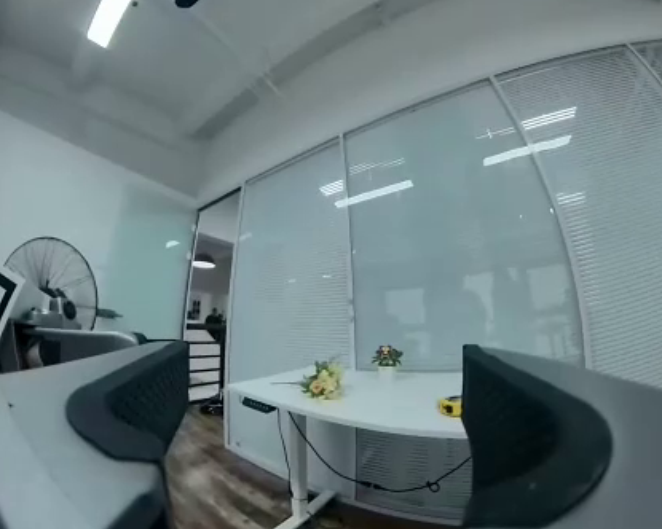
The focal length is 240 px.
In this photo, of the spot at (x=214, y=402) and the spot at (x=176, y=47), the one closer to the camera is the spot at (x=176, y=47).
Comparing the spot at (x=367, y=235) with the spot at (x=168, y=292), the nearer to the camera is the spot at (x=367, y=235).
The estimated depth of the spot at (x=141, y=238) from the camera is 6.5 ft.
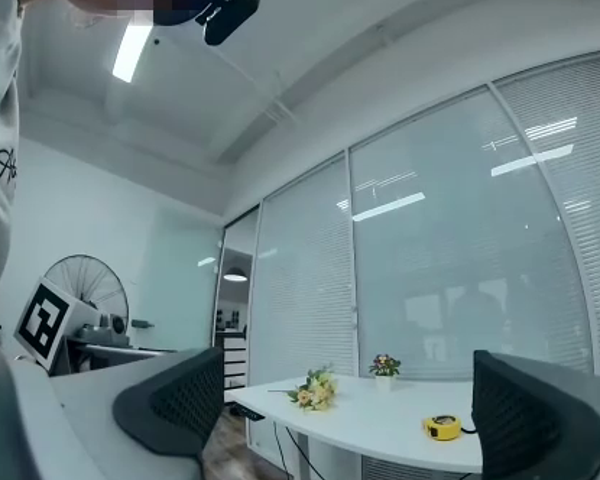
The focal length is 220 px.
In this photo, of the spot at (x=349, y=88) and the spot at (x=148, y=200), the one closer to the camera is the spot at (x=349, y=88).
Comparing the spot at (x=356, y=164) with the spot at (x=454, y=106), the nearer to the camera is the spot at (x=454, y=106).
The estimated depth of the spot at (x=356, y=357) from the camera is 3.4 ft.
